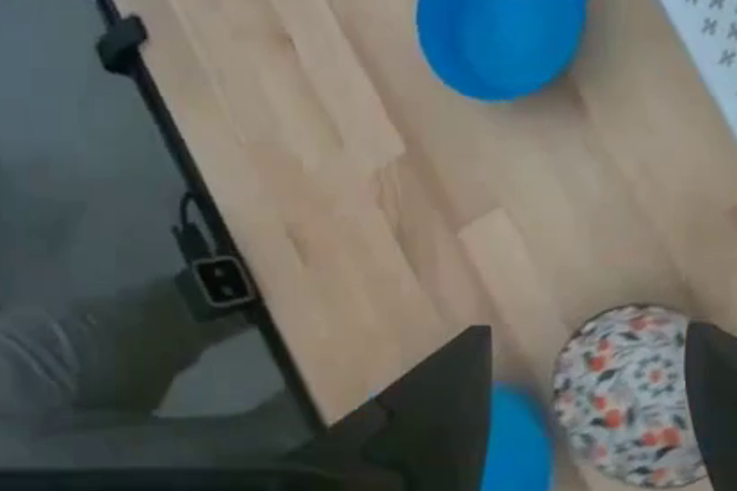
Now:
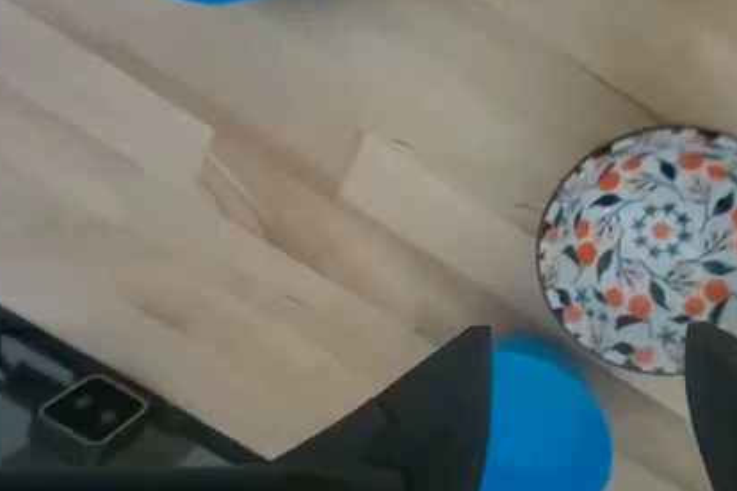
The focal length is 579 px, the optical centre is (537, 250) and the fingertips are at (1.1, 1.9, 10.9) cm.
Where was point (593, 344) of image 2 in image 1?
[569, 425]
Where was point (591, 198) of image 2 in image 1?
[620, 329]
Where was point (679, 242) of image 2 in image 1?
[662, 390]
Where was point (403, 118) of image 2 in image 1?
[529, 212]
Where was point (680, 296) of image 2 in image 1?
[644, 426]
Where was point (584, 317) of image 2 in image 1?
[572, 404]
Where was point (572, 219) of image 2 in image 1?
[600, 336]
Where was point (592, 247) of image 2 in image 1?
[603, 361]
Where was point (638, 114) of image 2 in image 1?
[679, 295]
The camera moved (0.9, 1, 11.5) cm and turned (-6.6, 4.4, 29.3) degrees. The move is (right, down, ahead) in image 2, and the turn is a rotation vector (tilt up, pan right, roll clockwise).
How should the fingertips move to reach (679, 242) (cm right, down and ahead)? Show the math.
Match in image 1: (662, 390)
Lens distortion: small, but the point shifts too little to triangulate reliably
Estimated depth: about 30.9 cm
Right of the camera = (x - centre x) * depth / focal length = (679 - 537) * 30.9 / 579 = 7.6 cm
Down from the camera = (y - centre y) * depth / focal length = (242 - 250) * 30.9 / 579 = -0.4 cm
From the fingertips = (right, down, depth) - fingertips = (7.6, -0.4, 30.9) - (1.1, 1.9, 10.9) = (6.5, -2.3, 20.0) cm
Between the fingers? no
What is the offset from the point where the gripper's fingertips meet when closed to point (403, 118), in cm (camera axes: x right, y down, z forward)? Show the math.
Match in image 1: (529, 212)
Lens distortion: small
With the camera's turn undone = (529, 212) rotated by (6.6, -4.4, -29.3) degrees = (451, 167)
Parallax in y = 167 - 118 = 49 px
Pixels from centre = 167 - 250 = -83 px
Depth = (focal length * move down - pixels from centre * move ahead) / parallax = (579 * 1 - (-83) * 11.5) / 49 = (579 - (-954.5)) / 49 = 1533.5 / 49 = 31.3 cm
Right of the camera = (x - centre x) * depth / focal length = (403 - 537) * 31.3 / 579 = -7.2 cm
Down from the camera = (y - centre y) * depth / focal length = (118 - 250) * 31.3 / 579 = -7.1 cm
From the fingertips = (right, down, depth) - fingertips = (-7.2, -7.1, 31.3) - (1.1, 1.9, 10.9) = (-8.3, -9.0, 20.4) cm
Between the fingers? no
